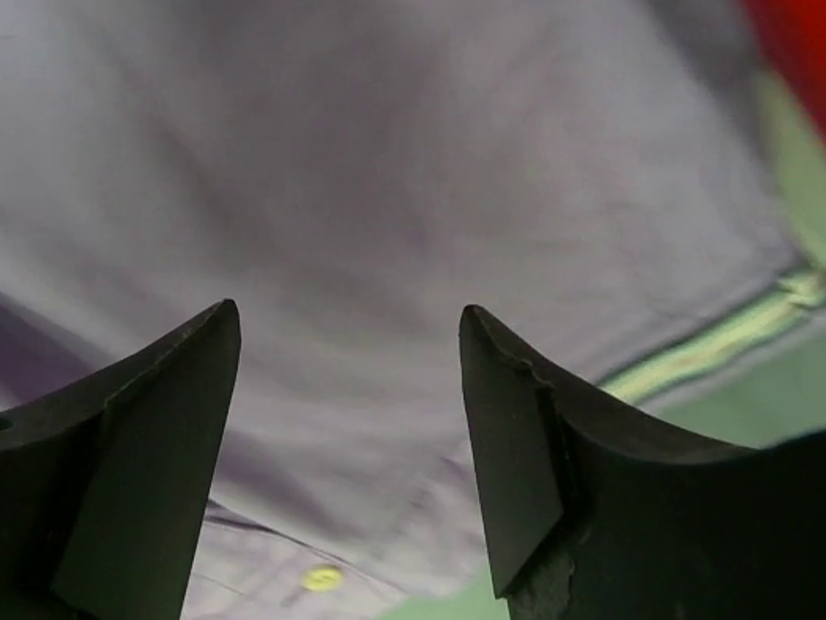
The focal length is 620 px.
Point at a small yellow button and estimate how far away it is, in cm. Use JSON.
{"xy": [320, 579], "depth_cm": 25.6}
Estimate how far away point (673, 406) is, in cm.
24.2
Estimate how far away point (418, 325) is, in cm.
19.6
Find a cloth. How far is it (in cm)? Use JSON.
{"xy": [342, 100], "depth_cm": 15.5}
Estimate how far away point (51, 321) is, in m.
0.172
